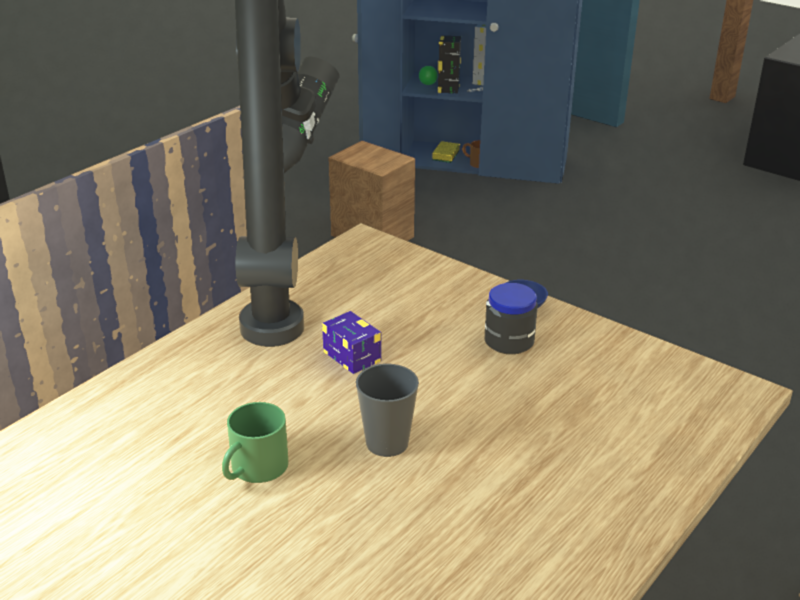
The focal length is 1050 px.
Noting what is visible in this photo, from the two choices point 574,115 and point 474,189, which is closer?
point 474,189

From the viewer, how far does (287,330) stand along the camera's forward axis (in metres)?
1.735

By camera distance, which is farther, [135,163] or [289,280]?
[135,163]

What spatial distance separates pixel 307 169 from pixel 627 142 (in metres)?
1.233

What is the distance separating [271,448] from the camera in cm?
144.1

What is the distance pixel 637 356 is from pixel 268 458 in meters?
0.652

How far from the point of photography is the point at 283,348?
5.716ft

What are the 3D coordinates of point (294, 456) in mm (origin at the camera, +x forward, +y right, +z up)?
(1513, -153, -227)

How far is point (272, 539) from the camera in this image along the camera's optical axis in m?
1.374

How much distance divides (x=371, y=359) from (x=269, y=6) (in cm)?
57.0

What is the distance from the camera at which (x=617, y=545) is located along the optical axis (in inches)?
53.89

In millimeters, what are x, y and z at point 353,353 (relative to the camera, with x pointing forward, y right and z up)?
(1660, -74, -85)

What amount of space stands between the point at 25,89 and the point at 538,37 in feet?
7.462

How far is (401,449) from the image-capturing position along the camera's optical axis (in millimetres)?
1514

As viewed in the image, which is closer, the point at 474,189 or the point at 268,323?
the point at 268,323

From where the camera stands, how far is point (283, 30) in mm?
1616

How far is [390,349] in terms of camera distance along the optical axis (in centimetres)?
174.2
